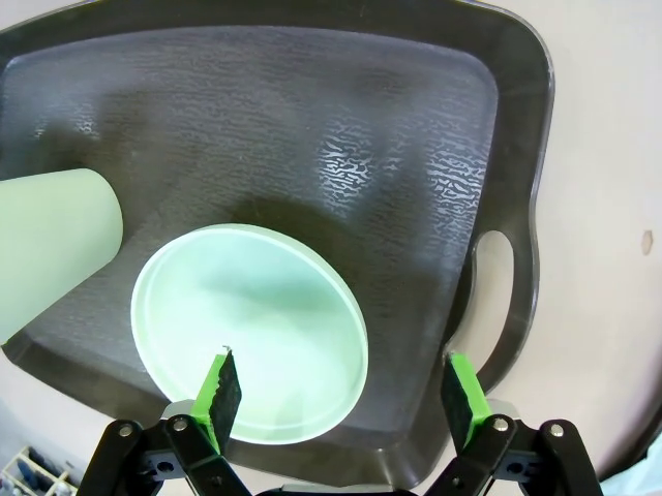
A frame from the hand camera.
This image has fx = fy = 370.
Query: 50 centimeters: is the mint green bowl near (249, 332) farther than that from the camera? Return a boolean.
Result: false
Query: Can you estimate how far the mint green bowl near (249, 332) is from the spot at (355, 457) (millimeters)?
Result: 120 millimeters
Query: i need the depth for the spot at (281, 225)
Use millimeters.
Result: 193 millimeters
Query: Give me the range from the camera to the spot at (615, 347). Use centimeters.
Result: 19.2 centimeters
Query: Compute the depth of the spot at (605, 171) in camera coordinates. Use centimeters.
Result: 16.2 centimeters
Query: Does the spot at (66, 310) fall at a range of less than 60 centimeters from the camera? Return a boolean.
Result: true
